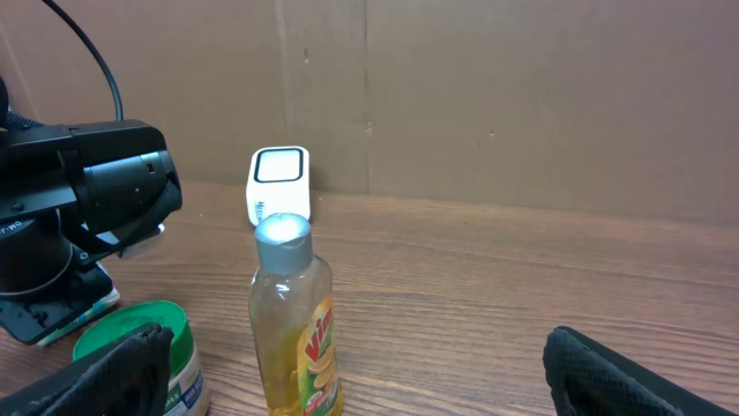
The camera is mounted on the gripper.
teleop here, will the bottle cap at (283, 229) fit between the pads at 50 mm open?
Yep.
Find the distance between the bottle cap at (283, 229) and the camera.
The scene depth at the bottle cap at (283, 229) is 206 mm.
